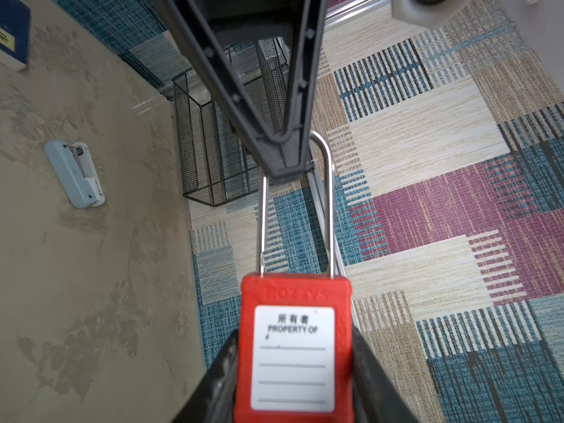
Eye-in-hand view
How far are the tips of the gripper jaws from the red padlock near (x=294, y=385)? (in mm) around 19 mm
